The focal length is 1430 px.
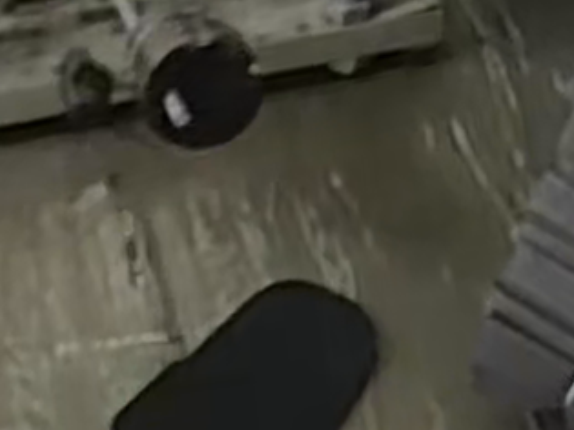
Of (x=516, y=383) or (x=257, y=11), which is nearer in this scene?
(x=516, y=383)

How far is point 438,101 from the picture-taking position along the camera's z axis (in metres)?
0.832

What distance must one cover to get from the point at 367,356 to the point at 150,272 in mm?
124

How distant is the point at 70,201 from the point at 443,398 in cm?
22.7

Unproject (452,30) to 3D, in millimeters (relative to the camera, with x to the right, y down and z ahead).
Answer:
(97, -110, 860)

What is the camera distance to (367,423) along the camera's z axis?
69.5 centimetres

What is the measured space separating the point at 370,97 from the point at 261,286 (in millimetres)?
151

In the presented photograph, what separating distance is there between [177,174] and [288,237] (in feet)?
0.241

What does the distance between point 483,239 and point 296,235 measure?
0.315 ft

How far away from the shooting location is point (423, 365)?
0.713 metres

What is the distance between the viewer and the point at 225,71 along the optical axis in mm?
619

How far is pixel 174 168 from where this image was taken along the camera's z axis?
79.2cm

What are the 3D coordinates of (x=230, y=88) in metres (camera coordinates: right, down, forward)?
(-0.024, -0.055, 0.621)

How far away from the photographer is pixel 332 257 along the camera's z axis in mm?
758

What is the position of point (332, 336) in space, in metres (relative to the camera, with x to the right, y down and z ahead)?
(0.021, 0.057, 0.700)

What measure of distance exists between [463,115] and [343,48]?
78 millimetres

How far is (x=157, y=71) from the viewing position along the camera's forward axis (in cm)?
61.4

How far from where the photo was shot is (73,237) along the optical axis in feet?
2.505

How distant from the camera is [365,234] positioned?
770 mm
